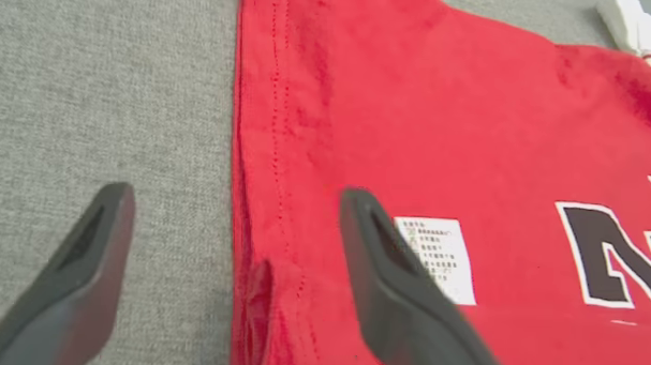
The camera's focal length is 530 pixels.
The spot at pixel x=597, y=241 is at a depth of 23.4 centimeters.
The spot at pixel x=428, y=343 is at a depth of 7.6 centimeters.
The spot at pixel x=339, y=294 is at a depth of 15.5 centimeters.
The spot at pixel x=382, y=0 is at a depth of 21.9 centimeters.
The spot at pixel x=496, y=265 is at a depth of 19.8 centimeters.
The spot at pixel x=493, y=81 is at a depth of 25.0 centimeters.
